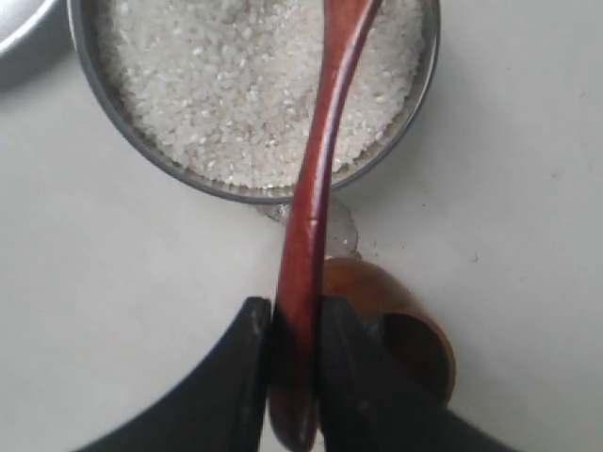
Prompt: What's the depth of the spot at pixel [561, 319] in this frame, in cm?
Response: The spot at pixel [561, 319] appears at a camera distance of 30.9 centimeters.

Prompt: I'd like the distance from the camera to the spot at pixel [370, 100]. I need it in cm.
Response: The camera sees the spot at pixel [370, 100] at a depth of 19.9 centimeters.

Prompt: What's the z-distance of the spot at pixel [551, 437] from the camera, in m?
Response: The spot at pixel [551, 437] appears at a camera distance of 0.324 meters.

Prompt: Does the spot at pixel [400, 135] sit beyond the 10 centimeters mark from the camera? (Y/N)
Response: Y

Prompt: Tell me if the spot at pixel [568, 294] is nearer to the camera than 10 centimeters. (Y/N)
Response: N

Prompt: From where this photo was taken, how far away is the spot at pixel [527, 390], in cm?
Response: The camera sees the spot at pixel [527, 390] at a depth of 31.2 centimeters.

